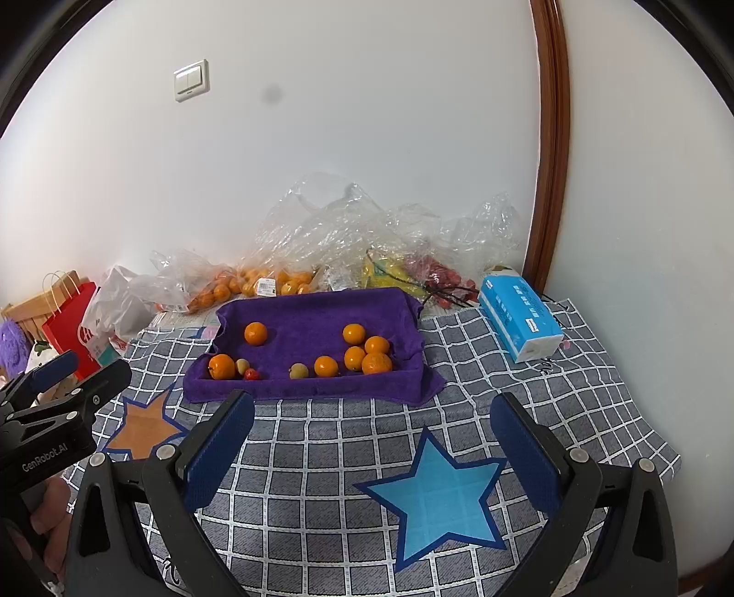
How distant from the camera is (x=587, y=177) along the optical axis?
414 mm

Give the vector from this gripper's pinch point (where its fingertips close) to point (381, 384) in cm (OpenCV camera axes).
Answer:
(1.1, 5.7, 23.2)

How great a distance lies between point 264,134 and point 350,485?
24.43 inches

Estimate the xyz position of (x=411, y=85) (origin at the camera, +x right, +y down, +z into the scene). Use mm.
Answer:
(78, -452, 427)

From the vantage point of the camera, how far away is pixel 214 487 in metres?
0.07

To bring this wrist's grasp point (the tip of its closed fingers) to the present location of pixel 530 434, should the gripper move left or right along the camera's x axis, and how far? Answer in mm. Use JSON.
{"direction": "right", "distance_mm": 50}

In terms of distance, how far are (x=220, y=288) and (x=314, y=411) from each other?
387 millimetres

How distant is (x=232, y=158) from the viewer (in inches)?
19.14

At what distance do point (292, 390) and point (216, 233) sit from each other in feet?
1.48

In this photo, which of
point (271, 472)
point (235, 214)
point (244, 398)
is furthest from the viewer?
point (235, 214)

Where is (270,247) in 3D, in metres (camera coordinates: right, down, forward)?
(-0.213, -0.136, 0.555)

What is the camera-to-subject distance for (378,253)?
1.772ft

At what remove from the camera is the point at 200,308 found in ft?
1.82

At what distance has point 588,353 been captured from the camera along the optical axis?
0.39m

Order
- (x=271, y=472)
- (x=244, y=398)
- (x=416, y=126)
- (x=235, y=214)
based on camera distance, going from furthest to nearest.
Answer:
(x=235, y=214)
(x=416, y=126)
(x=271, y=472)
(x=244, y=398)

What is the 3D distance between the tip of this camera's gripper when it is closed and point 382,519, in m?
0.21

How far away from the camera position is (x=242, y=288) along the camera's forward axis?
0.59m

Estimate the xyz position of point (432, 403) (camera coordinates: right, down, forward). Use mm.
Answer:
(79, 119, 353)

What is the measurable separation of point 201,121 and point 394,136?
1.387 feet

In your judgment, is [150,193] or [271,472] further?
[150,193]

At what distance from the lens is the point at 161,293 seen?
16.28 inches

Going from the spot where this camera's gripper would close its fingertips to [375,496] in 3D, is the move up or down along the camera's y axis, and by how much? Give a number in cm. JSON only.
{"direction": "down", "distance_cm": 15.9}

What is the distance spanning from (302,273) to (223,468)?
53.0cm

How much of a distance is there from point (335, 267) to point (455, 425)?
1.217 ft

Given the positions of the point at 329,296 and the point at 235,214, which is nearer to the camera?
the point at 329,296

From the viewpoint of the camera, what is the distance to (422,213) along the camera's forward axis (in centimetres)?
57.1

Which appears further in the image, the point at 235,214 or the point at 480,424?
the point at 235,214
